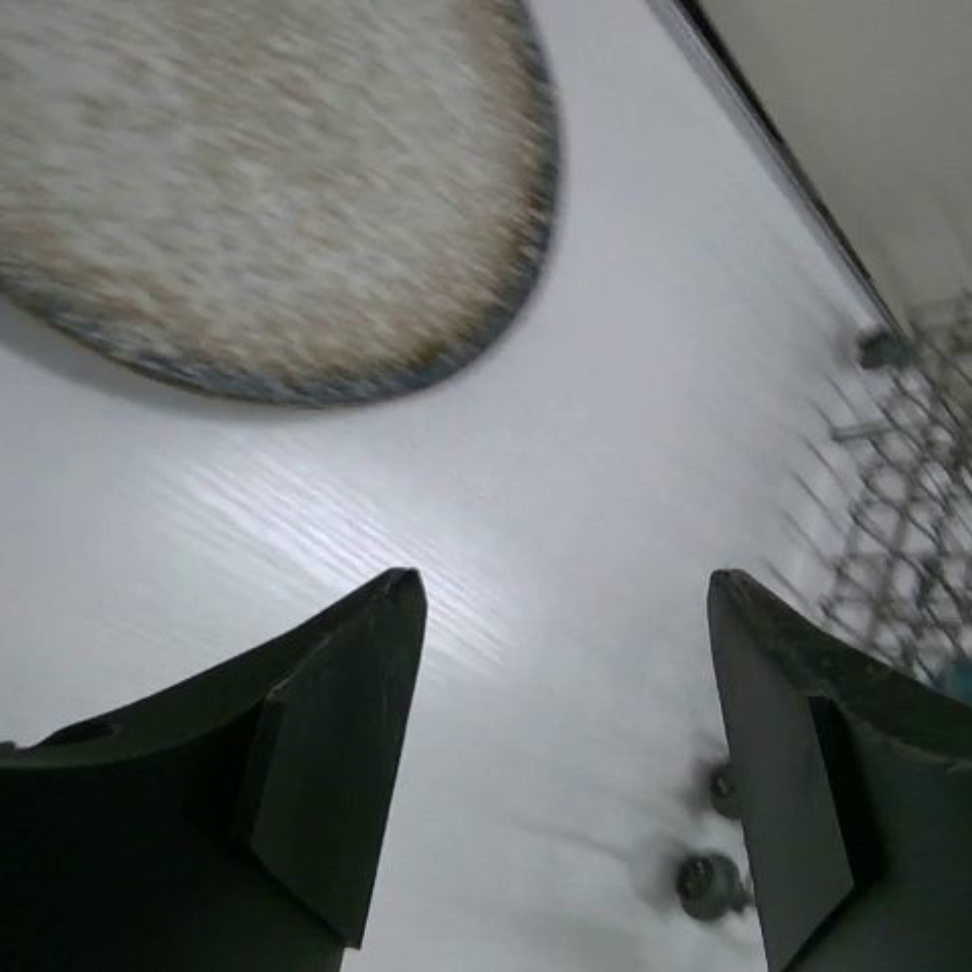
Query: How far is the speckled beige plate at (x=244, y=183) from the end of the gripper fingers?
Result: Approximately 8.9 inches.
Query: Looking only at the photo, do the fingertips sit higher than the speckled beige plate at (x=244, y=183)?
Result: No.
